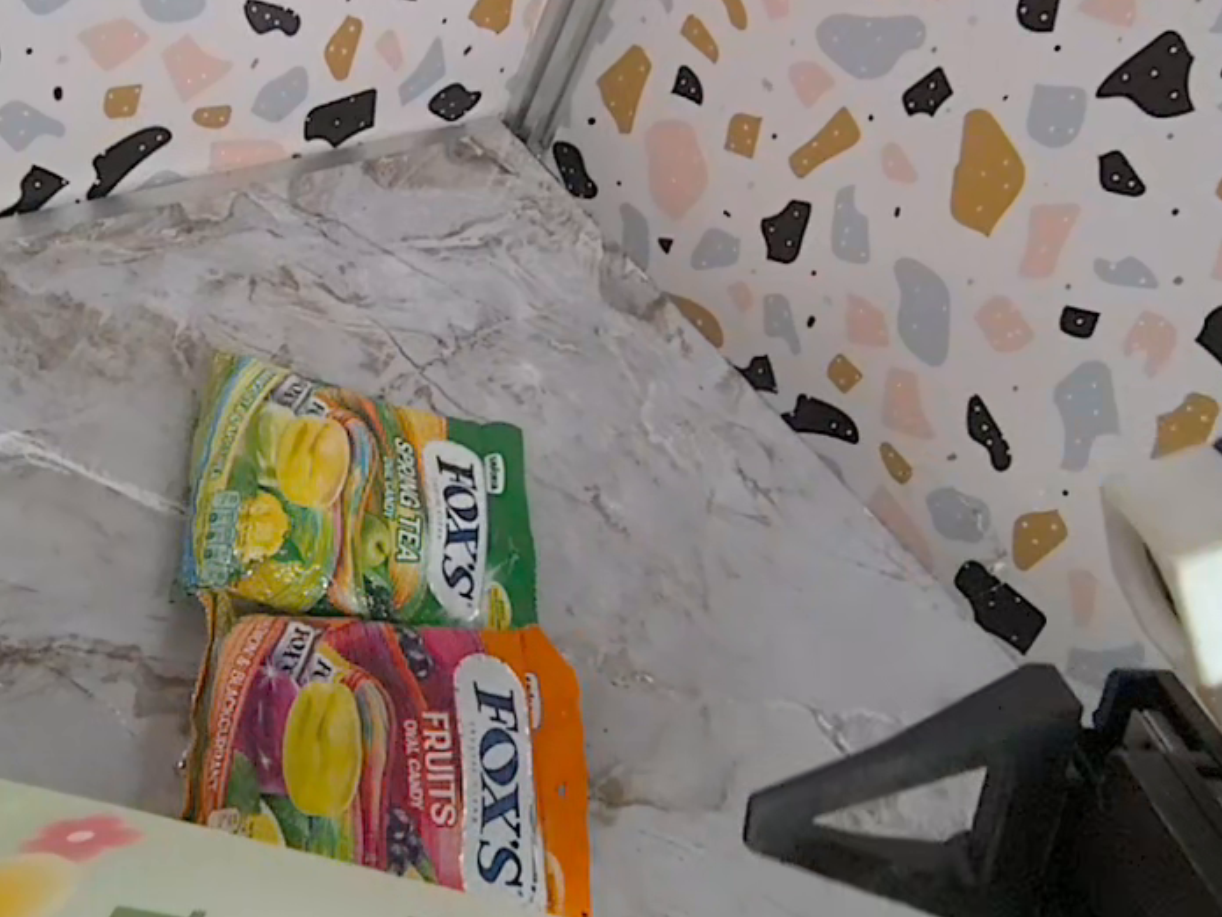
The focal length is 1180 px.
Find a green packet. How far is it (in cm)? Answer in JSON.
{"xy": [362, 508], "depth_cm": 51.0}
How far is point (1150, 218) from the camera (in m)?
0.60
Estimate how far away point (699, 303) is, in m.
0.80
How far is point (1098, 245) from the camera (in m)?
0.62
